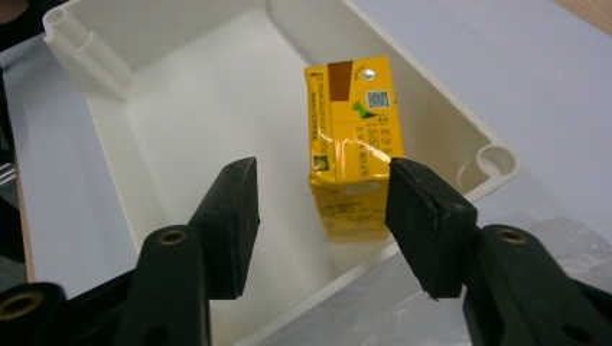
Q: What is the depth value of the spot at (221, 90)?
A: 29.6 cm
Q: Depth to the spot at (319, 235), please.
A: 22.4 cm
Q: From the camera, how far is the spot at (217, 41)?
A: 32.3 cm
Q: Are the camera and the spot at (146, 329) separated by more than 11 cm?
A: no
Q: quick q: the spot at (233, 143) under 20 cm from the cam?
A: no
